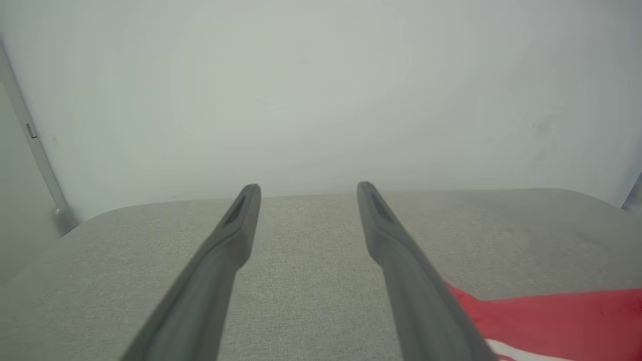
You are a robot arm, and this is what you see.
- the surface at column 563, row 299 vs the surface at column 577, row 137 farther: The surface at column 577, row 137
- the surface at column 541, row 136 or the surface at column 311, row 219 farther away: The surface at column 541, row 136
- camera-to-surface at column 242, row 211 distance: 86 mm
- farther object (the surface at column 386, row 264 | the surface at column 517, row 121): The surface at column 517, row 121
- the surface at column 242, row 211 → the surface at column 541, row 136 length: 960 mm
